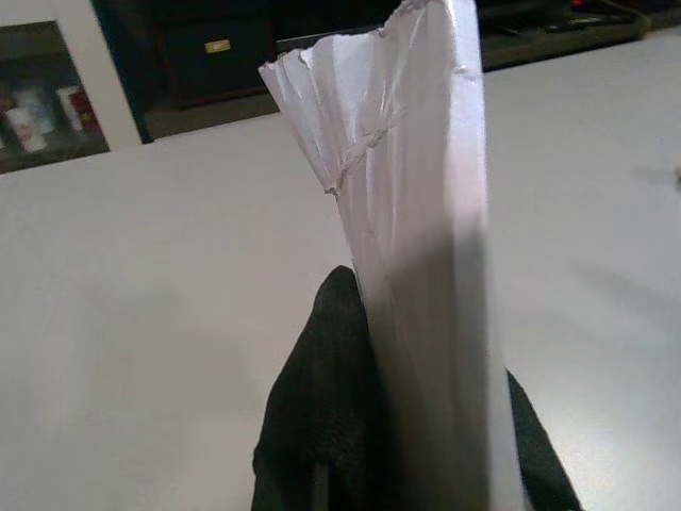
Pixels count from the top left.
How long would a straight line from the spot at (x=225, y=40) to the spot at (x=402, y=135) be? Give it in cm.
Roughly 93.4 centimetres
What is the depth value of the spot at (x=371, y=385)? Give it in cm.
Roughly 6.5 centimetres
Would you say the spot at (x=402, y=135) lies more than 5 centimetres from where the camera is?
Yes
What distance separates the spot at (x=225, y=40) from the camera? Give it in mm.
Roughly 867 millimetres
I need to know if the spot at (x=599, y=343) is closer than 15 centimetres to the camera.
No
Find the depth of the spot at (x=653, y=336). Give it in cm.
Roughly 24.1 centimetres
